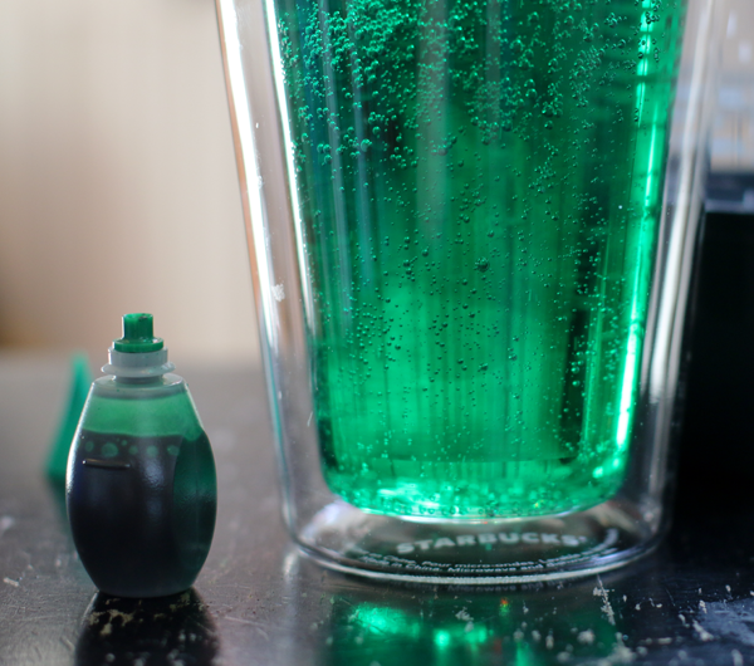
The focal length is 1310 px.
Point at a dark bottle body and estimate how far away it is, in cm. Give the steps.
Position in the image: (142, 488)
Endpoints: (137, 387), (145, 596)
Span in pixels = √((145 − 137)² + (596 − 387)²) = 209 px
True span ≈ 3.6 cm
Distance from the camera = focal length × true span ÷ span in pixels = 1310 × 3.6 ÷ 209 = 22.6 cm
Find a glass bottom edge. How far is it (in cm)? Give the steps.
Position in the image: (478, 545)
Endpoints: (299, 548), (659, 540)
Span in pixels = √((659 − 299)² + (548 − 540)²) = 360 px
True span ≈ 6.7 cm
Distance from the camera = focal length × true span ÷ span in pixels = 1310 × 6.7 ÷ 360 = 24.4 cm
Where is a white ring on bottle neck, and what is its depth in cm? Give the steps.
Position in the image: (137, 363)
Endpoints: (102, 366), (174, 365)
Span in pixels = √((174 − 102)² + (366 − 365)²) = 72 px
True span ≈ 1.3 cm
Distance from the camera = focal length × true span ÷ span in pixels = 1310 × 1.3 ÷ 72 = 23.7 cm
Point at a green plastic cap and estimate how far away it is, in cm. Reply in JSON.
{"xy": [137, 336], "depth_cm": 23.2}
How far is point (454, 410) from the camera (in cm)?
23.7
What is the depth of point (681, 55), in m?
0.242
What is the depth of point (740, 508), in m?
0.285
